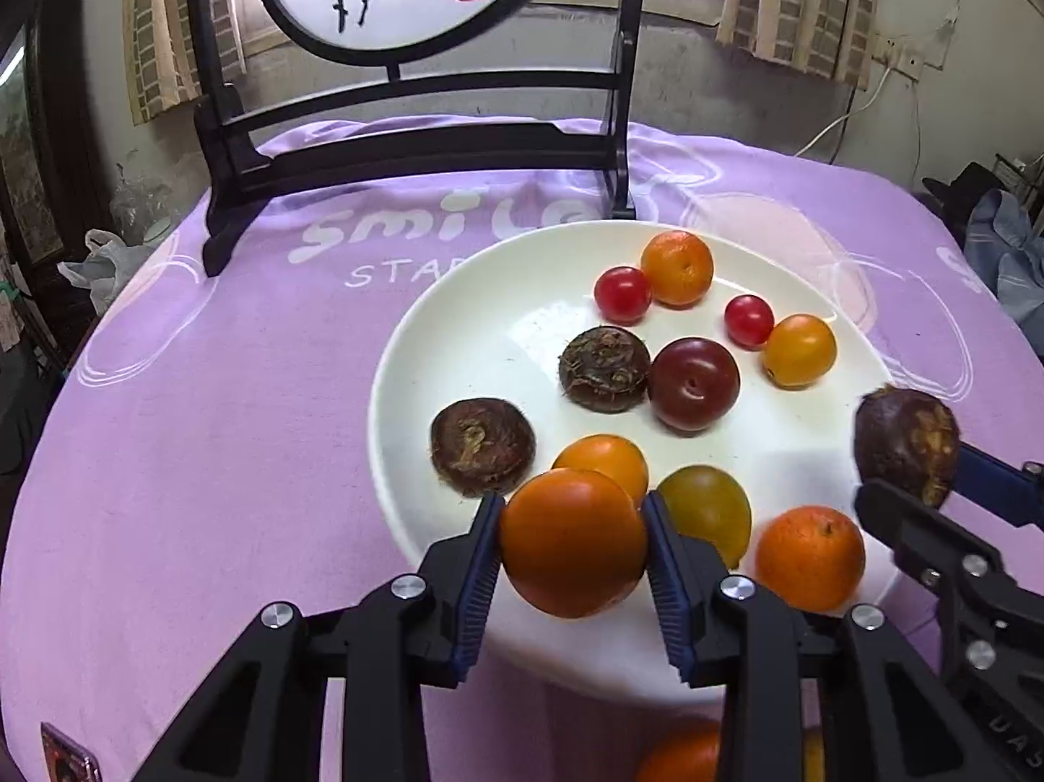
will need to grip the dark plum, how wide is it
Roughly 4.1 cm.
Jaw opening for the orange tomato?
Just about 3.5 cm.
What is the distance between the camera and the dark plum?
Maybe 17.8 cm.
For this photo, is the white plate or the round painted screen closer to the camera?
The white plate, it seems.
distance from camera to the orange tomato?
I'd estimate 9.7 cm.
